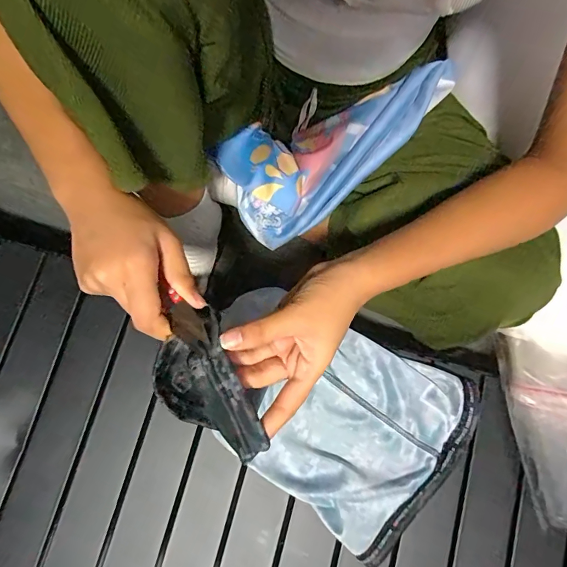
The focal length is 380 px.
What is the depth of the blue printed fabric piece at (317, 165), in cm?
45.1
